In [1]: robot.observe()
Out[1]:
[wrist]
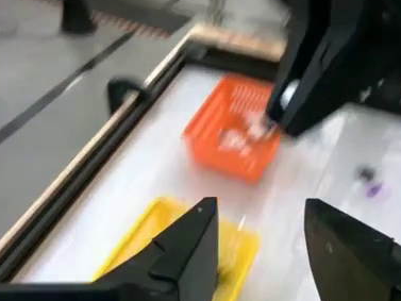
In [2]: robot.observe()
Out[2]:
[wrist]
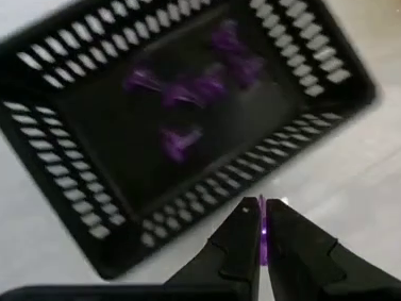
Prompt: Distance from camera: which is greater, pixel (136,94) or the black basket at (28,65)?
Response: pixel (136,94)

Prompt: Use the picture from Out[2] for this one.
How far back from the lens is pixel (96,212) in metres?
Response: 0.171

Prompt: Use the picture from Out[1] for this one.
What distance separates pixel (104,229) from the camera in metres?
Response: 0.386

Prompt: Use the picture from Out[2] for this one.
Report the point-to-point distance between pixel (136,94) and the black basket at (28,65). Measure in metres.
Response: 0.057

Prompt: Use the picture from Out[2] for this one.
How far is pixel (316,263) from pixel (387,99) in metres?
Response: 0.195

